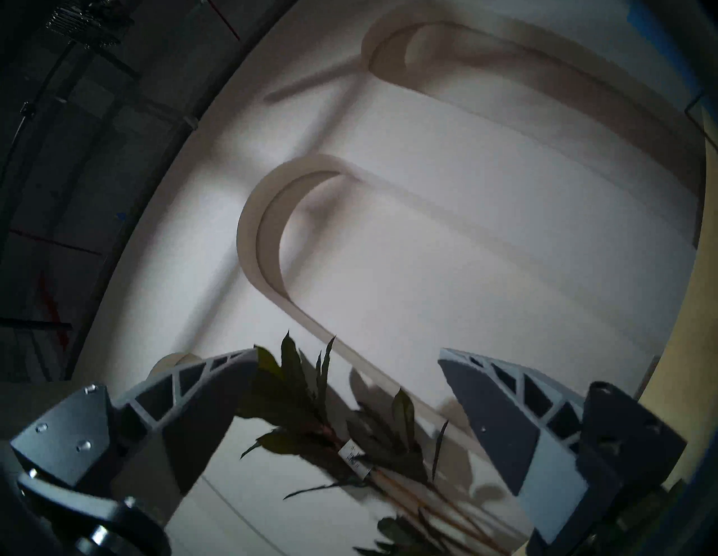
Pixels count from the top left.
* **the surface at (337, 521) z-depth:** 1.24m
* **the surface at (265, 356) z-depth:** 0.94m
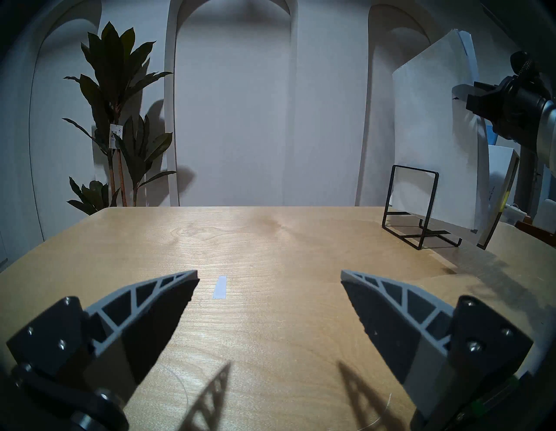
* **the surface at (172, 153) z-depth:** 1.36m
* **the surface at (286, 106) z-depth:** 1.44m
